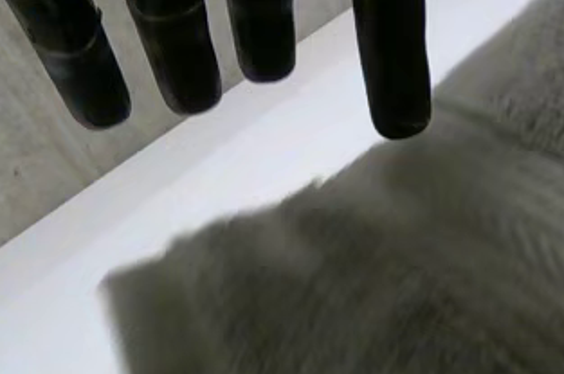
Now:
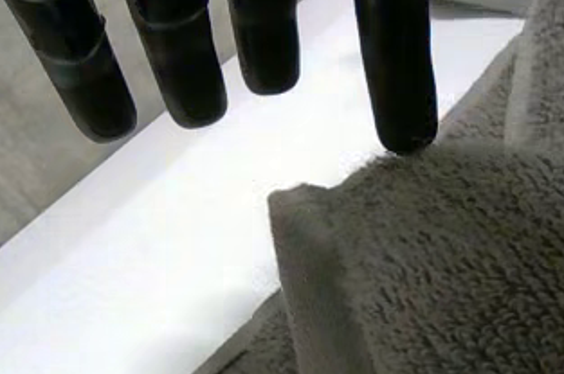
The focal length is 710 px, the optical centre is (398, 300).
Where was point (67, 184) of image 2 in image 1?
[130, 151]
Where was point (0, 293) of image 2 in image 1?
[66, 242]
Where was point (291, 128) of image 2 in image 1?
[344, 115]
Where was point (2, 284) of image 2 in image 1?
[68, 235]
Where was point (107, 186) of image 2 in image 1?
[168, 155]
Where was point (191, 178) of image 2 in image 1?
[249, 153]
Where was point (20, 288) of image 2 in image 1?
[85, 239]
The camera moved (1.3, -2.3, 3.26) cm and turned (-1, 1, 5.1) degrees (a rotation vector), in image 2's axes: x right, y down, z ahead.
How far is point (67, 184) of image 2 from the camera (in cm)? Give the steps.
In image 1: (130, 151)
Lens distortion: small
Corrected for the turn = (130, 151) rotated by (1, -1, -5.1) degrees = (102, 162)
Parallax in x = 102 − 67 = 35 px
Pixels from centre = 102 − 398 = -296 px
Depth = (focal length × move right − pixels from centre × move ahead) ÷ parallax = (710 × 1.3 − (-296) × 3.26) ÷ 35 = (923 − (-964.96)) ÷ 35 = 1887.96 ÷ 35 = 53.9 cm
